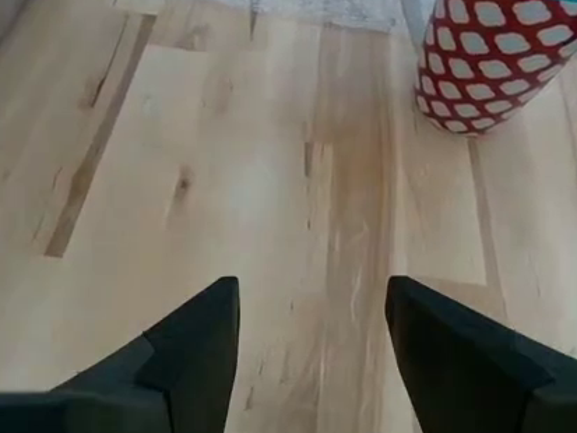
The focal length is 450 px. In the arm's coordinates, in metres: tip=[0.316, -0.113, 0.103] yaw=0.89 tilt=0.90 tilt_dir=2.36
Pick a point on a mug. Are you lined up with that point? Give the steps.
Mug: pixel (498, 46)
Spot straight below the gripper: (270, 388)
Gap right in the picture ≈ 0.106 m
Gap up in the picture ≈ 0.152 m
Picture right, in the arm's axes = (cos(yaw), sin(yaw)) = (cos(0.89), sin(0.89)) = (0.629, 0.777)
Picture up, in the arm's axes = (-sin(yaw), cos(yaw)) = (-0.777, 0.629)
Move = gap right * picture right + gap up * picture up = 0.106 * (0.629, 0.777) + 0.152 * (-0.777, 0.629) = (-0.051, 0.178) m
New position = tip + move = (0.316, -0.113) + (-0.051, 0.178) = (0.265, 0.065) m
Length of the move = sqrt((-0.051)^2 + 0.178^2) = 0.185 m
Lined up (within 0.02 m)? 0.185 >= 0.02, so no
